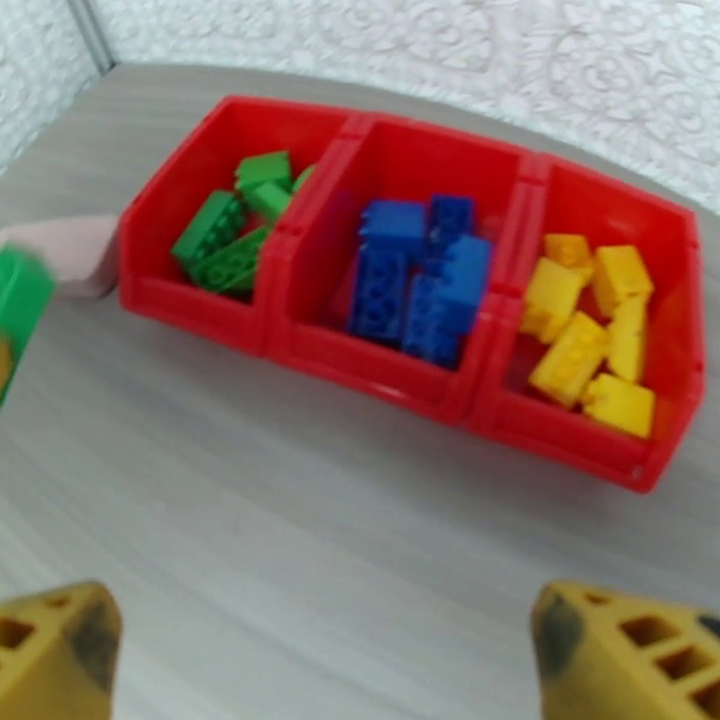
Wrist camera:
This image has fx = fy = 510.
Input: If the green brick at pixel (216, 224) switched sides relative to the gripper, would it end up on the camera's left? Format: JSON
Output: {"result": "no"}
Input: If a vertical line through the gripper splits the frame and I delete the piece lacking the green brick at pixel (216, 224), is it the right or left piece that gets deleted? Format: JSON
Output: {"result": "right"}
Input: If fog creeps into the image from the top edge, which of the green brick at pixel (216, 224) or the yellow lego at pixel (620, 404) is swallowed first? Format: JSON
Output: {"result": "the green brick"}
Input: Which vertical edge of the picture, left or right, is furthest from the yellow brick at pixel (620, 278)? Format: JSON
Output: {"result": "left"}
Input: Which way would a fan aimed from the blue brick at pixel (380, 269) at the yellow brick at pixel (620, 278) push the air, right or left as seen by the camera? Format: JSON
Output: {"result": "right"}
